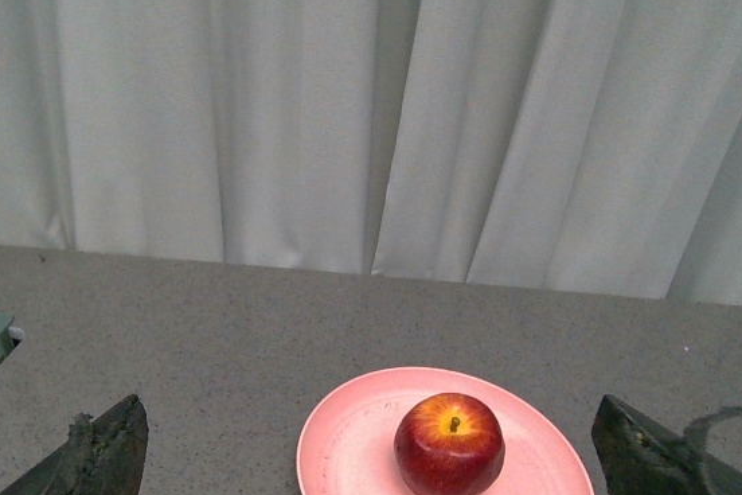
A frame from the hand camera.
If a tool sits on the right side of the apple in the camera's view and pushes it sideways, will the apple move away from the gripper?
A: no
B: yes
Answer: A
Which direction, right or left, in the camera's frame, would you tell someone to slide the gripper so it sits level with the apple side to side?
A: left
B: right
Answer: B
